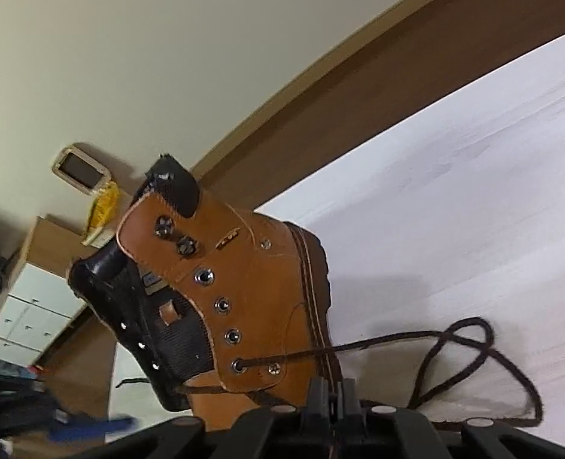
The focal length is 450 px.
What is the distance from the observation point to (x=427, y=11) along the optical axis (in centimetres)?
145.9

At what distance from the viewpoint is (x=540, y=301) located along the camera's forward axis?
0.658 feet

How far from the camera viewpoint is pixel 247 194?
5.633ft

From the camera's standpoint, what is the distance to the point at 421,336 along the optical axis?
0.247m

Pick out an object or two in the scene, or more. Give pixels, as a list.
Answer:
- tan leather boot (261, 293)

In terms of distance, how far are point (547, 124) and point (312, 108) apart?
58.23 inches

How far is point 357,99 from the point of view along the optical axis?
1.503m

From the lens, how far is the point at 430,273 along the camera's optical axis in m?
0.263

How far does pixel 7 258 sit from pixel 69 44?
1504 millimetres

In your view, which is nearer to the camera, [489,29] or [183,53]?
[489,29]

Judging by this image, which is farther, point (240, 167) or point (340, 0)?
point (240, 167)

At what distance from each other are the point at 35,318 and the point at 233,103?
1.706 metres

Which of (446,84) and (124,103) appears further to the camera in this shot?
(124,103)

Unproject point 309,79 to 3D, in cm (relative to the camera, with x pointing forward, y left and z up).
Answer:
(173.1, -9.5, 60.9)

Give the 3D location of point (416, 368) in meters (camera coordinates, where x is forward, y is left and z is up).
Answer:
(0.242, -0.077, -0.080)

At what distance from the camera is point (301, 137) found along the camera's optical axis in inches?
63.76

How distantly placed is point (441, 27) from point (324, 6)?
424mm

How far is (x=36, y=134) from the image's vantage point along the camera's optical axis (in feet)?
5.741
